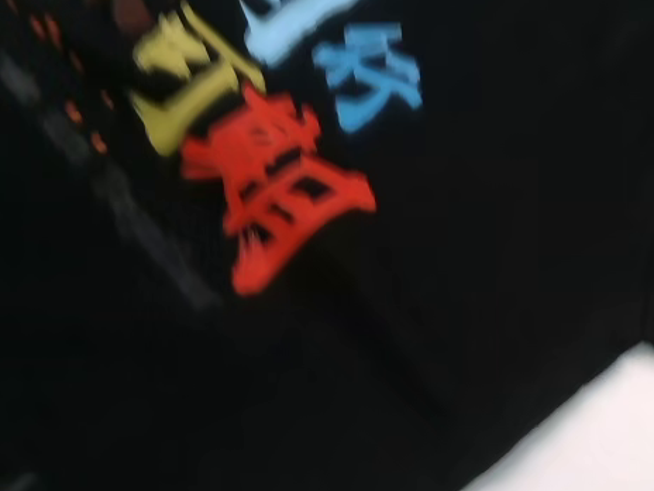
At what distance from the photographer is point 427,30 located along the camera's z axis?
35.3cm

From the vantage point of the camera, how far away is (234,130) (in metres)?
0.34

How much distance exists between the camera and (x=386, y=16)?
353 mm

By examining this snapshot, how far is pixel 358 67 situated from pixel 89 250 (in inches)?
5.08

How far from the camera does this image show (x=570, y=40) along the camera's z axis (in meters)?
0.35

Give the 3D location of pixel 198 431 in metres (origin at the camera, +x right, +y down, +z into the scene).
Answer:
(-0.048, 0.069, 0.318)

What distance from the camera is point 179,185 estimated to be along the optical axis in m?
0.34

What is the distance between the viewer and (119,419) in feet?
1.04

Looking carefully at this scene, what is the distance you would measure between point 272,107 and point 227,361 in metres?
0.10

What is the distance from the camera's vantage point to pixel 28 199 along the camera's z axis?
1.095ft

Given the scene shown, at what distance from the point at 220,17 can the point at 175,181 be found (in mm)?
70

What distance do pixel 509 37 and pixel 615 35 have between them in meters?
0.04

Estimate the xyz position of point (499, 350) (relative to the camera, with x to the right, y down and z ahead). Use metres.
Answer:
(0.067, 0.041, 0.326)

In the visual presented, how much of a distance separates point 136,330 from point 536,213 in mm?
163

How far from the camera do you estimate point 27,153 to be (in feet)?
1.11

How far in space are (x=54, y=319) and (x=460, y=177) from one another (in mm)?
166

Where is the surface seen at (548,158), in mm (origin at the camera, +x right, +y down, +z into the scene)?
(90, -35, 342)

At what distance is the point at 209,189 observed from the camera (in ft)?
1.10
